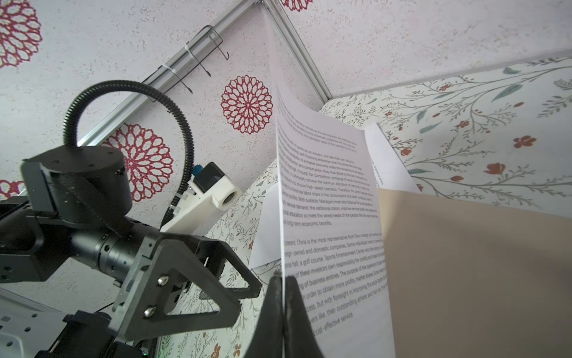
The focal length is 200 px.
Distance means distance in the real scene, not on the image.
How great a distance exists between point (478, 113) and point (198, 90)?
2.072 ft

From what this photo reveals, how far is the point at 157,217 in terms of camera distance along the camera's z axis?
61.6 cm

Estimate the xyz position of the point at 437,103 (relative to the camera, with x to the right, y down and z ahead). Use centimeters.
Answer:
(25.5, -10.9, 33.3)

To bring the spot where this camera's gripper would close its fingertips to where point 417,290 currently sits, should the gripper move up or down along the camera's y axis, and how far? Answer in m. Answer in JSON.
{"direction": "down", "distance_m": 0.051}

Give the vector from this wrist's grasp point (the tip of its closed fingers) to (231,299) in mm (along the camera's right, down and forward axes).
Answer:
(-41, 43, 64)

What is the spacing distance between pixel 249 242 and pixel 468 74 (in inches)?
19.18

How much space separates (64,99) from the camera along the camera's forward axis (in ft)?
1.60

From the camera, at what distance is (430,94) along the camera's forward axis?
1.182ft

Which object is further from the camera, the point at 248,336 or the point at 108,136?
the point at 108,136

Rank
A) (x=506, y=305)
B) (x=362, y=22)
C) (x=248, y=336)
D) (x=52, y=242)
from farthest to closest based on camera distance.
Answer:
(x=362, y=22) > (x=248, y=336) > (x=52, y=242) > (x=506, y=305)

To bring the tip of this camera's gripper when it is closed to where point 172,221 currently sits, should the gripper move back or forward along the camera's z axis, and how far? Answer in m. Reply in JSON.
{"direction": "forward", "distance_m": 0.117}

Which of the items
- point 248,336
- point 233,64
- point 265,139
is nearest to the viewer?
point 248,336

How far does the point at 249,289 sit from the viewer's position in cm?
24.5

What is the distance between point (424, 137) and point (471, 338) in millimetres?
240

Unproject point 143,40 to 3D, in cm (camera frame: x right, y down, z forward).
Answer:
(-37.1, -32.8, 52.4)

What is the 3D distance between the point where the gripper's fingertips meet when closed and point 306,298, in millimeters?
14

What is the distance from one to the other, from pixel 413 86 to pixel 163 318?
1.693 ft

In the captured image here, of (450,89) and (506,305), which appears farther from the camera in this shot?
(450,89)

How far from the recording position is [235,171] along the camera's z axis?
2.241 feet

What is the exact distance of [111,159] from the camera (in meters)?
0.20

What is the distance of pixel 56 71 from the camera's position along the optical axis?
472mm

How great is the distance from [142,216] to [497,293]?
0.74m

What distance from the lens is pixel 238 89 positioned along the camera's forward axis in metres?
0.64

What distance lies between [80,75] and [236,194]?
0.56 m

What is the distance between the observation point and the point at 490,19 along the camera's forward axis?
1.010 feet

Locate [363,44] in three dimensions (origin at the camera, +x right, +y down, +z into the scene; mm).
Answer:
(197, -301, 496)

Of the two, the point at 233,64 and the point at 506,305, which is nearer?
the point at 506,305
